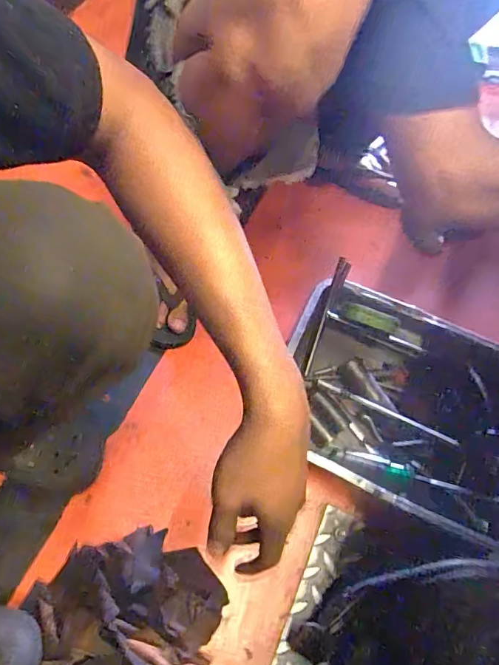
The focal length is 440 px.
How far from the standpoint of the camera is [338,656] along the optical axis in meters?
0.487

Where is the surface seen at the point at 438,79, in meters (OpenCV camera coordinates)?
(0.240, -0.325, 0.597)

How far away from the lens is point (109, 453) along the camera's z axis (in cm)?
58.9

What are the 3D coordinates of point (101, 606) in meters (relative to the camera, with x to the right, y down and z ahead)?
(-0.167, 0.307, 0.466)

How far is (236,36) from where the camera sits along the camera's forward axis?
0.390m

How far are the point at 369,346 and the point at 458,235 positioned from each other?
261mm

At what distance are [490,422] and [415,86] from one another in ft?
1.551

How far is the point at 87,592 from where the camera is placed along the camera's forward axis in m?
0.473

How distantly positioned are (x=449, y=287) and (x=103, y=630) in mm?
761

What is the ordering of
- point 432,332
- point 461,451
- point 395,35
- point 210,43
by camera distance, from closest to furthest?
1. point 210,43
2. point 395,35
3. point 461,451
4. point 432,332

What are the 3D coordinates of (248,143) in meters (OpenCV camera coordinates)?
(-0.003, -0.208, 0.494)

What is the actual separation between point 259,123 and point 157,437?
42.0 centimetres

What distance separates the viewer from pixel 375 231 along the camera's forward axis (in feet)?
2.779

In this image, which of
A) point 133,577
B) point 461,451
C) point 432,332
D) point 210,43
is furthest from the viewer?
point 432,332

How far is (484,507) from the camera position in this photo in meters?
0.583

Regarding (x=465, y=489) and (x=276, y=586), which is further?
(x=465, y=489)

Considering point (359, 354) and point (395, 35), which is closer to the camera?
point (395, 35)

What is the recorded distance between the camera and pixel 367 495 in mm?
584

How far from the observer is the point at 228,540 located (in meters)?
0.326

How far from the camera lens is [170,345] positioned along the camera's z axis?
0.661m

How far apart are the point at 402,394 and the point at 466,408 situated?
3.41 inches

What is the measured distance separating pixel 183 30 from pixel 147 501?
531 millimetres

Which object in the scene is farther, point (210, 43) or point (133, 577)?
point (133, 577)
